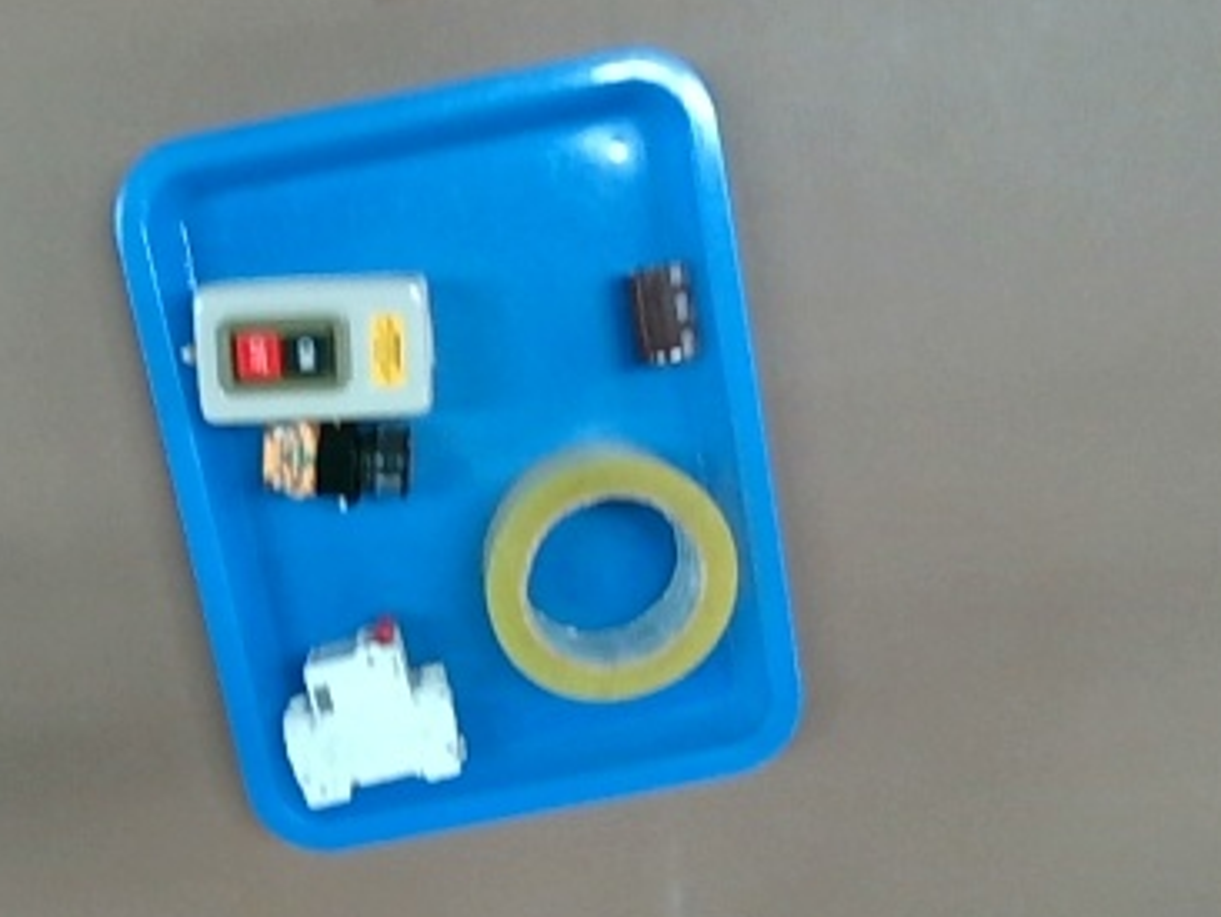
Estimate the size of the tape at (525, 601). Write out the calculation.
Actual size: about 11.5 cm
Opposite edges: (612, 445), (612, 701)
Size in the image = 701 - 445 = 256 px
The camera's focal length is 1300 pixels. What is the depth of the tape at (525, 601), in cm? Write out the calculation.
Distance from the camera = focal length * actual size / size in the image = 1300 * 11.5 / 256 = 58.4 cm
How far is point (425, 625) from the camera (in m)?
0.614
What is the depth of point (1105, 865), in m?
0.647
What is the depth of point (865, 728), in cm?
63.0
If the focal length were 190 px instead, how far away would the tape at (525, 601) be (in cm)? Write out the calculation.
Distance from the camera = focal length * actual size / size in the image = 190 * 11.5 / 256 = 8.5 cm
